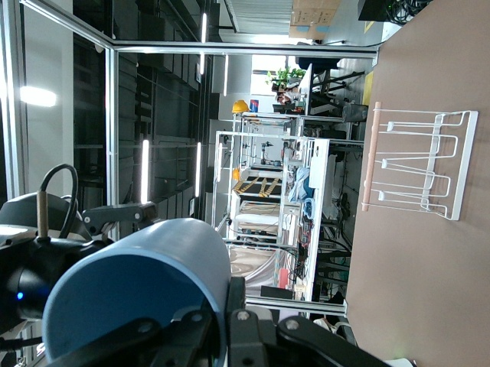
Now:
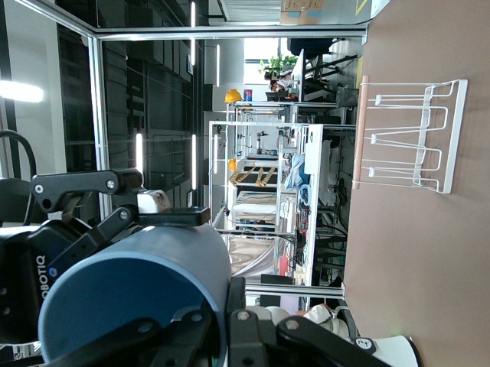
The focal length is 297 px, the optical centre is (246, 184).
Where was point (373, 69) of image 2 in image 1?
[383, 92]
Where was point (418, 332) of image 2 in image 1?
[422, 356]
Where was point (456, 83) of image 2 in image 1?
[467, 114]
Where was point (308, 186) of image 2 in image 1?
[312, 199]
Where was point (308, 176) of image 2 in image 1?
[313, 189]
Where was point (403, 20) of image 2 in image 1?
[415, 47]
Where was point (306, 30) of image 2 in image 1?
[316, 50]
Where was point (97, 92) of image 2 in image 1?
[111, 101]
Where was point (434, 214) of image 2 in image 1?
[441, 239]
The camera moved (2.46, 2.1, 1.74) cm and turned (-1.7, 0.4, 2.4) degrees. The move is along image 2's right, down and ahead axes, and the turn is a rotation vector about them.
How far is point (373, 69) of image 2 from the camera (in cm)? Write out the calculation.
In image 1: (383, 92)
Lens distortion: small
With the camera's turn undone = (383, 92) rotated by (1.7, -0.4, -2.4) degrees = (378, 77)
Shift in y = 77 - 69 = 8 px, too small to triangulate
Estimated depth ≈ 110.7 cm
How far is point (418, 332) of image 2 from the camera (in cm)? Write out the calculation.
In image 1: (422, 356)
Lens distortion: small
With the camera's turn undone = (422, 356) rotated by (1.7, -0.4, -2.4) degrees = (423, 336)
Shift in x = 423 - 418 = 5 px, too small to triangulate
Estimated depth ≈ 72.5 cm
